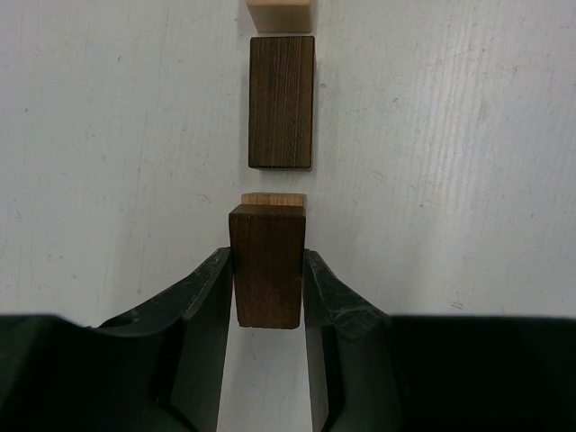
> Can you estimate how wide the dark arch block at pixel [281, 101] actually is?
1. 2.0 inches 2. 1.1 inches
2. 1.1 inches
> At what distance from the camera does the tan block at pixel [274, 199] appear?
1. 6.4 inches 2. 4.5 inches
1. 6.4 inches
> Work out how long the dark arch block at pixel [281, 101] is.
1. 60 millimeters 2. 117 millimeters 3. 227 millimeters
1. 60 millimeters
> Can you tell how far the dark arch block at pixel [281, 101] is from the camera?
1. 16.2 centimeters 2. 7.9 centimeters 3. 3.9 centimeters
1. 16.2 centimeters
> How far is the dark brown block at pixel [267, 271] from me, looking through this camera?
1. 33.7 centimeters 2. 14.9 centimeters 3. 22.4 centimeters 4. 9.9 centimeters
2. 14.9 centimeters
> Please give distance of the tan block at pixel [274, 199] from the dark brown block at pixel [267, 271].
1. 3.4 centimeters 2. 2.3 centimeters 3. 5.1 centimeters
1. 3.4 centimeters
